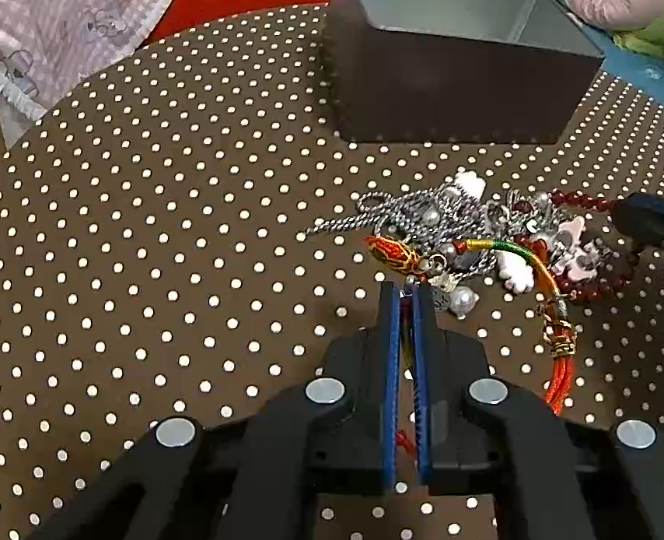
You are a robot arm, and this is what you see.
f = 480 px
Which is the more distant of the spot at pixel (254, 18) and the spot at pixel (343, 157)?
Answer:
spot at pixel (254, 18)
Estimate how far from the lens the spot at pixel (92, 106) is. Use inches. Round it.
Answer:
9
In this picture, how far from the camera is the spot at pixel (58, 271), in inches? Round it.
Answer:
7
